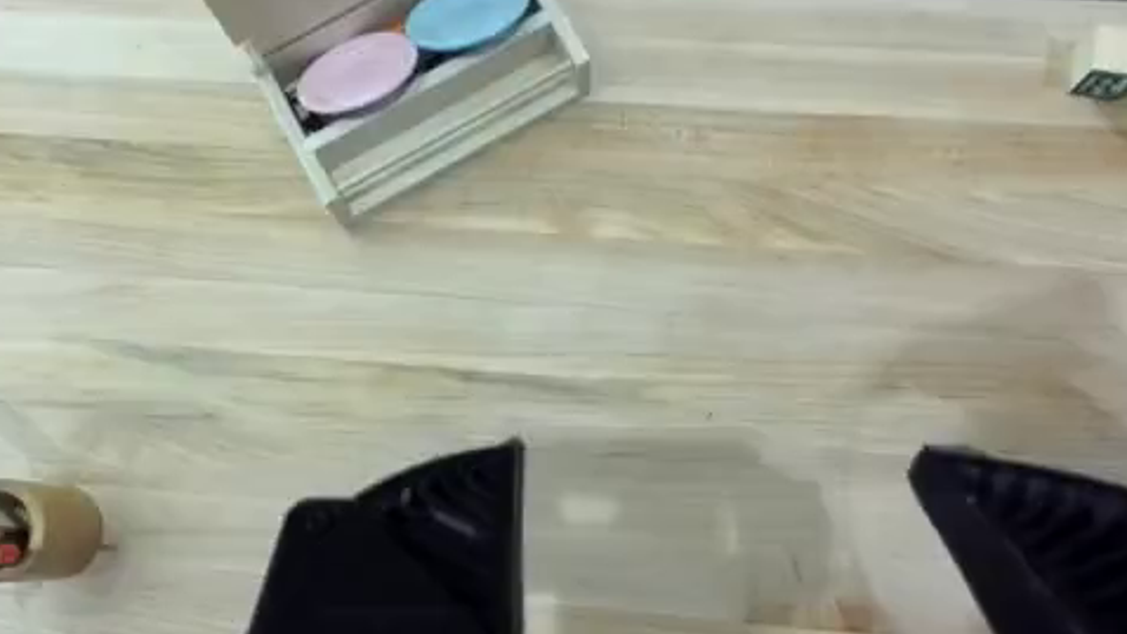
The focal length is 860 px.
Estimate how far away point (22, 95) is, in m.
0.599
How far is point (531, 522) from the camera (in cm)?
52.1
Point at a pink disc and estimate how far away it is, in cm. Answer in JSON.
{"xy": [357, 74], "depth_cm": 53.1}
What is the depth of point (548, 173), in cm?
55.7
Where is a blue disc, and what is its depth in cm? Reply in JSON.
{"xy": [468, 15], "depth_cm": 54.4}
